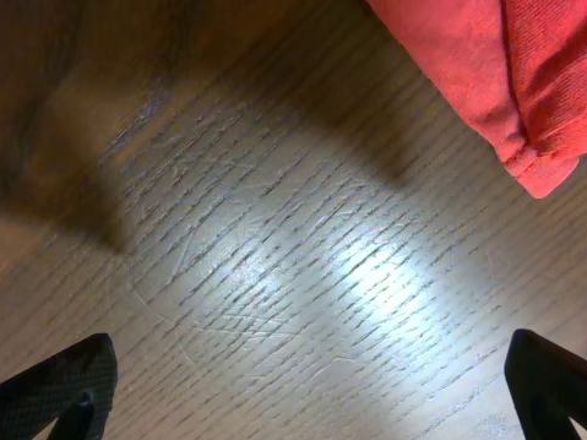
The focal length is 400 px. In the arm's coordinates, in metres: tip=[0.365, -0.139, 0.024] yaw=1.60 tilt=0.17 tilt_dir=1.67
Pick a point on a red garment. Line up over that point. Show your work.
Red garment: pixel (556, 86)
Spot straight below the gripper: (288, 284)
Offset right in the image: about 0.066 m
Offset up in the image: about 0.061 m
Image right, in the arm's axes = (cos(yaw), sin(yaw)) = (cos(1.60), sin(1.60)) = (-0.029, 1.000)
Image up, in the arm's axes = (-sin(yaw), cos(yaw)) = (-1.000, -0.029)
Move = offset right * image right + offset up * image up = 0.066 * (-0.029, 1.000) + 0.061 * (-1.000, -0.029) = (-0.063, 0.064) m
New position = tip + move = (0.365, -0.139) + (-0.063, 0.064) = (0.302, -0.075) m
Distance to move = sqrt((-0.063)^2 + 0.064^2) = 0.090 m
Lined up before the move (within 0.02 m)? 0.090 >= 0.02, so no
